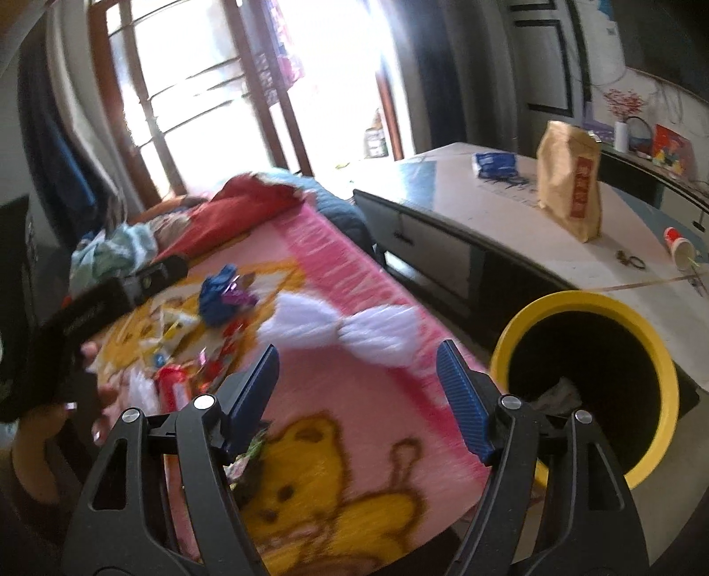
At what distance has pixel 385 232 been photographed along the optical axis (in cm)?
99.5

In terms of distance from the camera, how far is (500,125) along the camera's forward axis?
1586mm

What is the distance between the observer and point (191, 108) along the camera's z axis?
1125 mm

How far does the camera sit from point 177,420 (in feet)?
0.195

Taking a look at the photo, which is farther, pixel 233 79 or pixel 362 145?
pixel 362 145

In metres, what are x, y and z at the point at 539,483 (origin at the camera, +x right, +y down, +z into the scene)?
(0.155, 0.169, 0.142)

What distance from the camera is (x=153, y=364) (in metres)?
0.254

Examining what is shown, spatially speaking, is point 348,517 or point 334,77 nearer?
point 348,517

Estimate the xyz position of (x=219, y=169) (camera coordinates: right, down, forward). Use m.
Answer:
(-0.821, -0.688, 1.414)

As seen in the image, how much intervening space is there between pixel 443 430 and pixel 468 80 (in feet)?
7.201

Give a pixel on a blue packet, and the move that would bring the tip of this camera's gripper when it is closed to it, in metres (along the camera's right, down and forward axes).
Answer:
[494, 165], offset (0.475, -0.434, 0.652)

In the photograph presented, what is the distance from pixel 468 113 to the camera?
1622 millimetres

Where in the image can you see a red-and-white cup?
[680,246]

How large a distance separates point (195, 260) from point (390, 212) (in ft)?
2.058

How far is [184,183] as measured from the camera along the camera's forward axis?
131.4 centimetres

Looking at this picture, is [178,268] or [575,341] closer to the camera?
[178,268]

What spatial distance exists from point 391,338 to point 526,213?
2.019 feet

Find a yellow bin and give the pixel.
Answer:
(590, 390)

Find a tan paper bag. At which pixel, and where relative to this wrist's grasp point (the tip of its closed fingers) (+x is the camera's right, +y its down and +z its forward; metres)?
(570, 191), offset (0.472, -0.237, 0.308)

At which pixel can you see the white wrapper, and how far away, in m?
(346, 330), 0.230 m

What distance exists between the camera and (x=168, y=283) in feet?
0.455

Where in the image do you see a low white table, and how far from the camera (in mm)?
(510, 222), 582 mm

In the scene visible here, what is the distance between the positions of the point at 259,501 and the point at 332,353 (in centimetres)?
15.1
